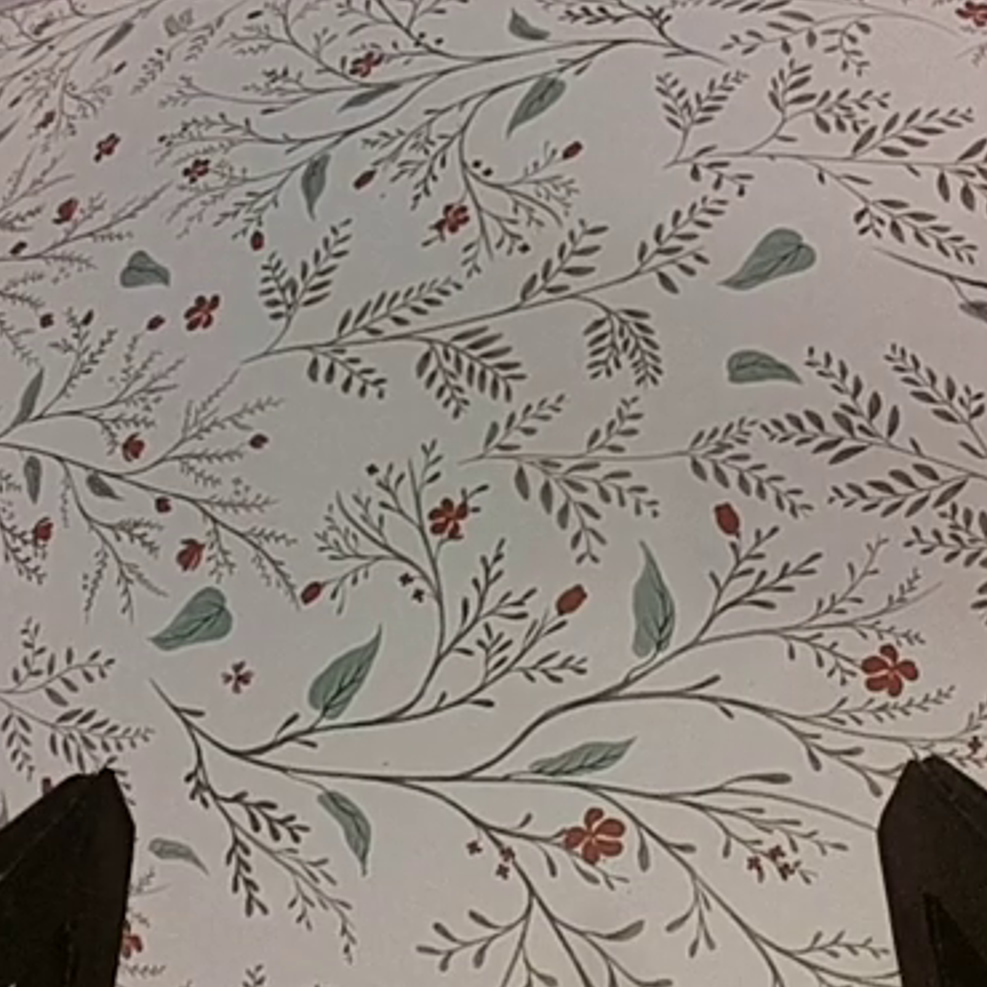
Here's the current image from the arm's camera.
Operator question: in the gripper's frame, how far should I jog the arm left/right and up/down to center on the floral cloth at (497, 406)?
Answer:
right 0.1 centimeters, down 4.7 centimeters
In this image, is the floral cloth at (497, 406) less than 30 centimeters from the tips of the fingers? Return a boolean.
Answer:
true
